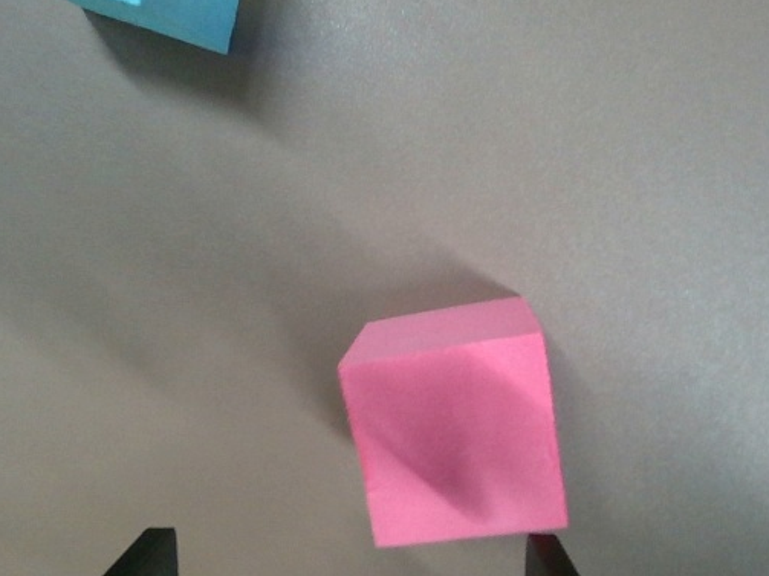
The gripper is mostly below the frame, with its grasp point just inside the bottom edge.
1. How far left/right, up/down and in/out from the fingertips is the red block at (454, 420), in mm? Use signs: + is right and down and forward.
29, -38, 10
